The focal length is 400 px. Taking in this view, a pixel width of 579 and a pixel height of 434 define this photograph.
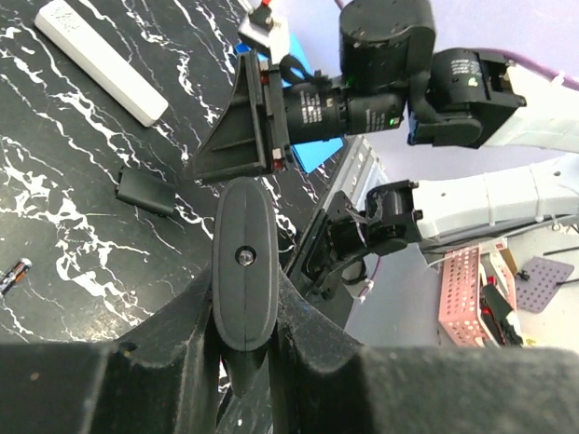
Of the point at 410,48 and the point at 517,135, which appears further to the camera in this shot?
the point at 517,135

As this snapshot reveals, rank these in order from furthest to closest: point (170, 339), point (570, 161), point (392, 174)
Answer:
point (392, 174), point (570, 161), point (170, 339)

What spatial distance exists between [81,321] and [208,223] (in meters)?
0.183

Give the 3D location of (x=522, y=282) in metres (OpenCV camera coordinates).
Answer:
(1.566, 0.445, 2.864)

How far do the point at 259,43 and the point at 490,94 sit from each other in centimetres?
21.2

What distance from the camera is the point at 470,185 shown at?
526mm

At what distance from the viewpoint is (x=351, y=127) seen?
381 mm

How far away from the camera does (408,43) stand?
31.7 centimetres

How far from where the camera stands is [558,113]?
1.220ft

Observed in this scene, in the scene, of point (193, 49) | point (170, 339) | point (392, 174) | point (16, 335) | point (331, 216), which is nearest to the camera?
point (170, 339)

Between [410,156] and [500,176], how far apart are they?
1.091 feet

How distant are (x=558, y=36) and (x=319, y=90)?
47.2 centimetres

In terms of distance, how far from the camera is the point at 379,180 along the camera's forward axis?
851mm

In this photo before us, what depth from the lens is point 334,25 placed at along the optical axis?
2.351ft

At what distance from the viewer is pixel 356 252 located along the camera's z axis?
0.606m

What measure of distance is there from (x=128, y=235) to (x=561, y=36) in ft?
2.197

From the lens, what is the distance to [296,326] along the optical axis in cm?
8.8

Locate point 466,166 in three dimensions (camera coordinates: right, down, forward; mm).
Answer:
(340, -98, 814)

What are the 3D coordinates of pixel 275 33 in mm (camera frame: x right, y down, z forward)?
(-14, -176, 386)

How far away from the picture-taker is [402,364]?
1.36 inches

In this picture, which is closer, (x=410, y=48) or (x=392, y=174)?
(x=410, y=48)

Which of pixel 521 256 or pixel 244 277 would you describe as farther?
pixel 521 256

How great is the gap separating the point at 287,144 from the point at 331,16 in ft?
1.485
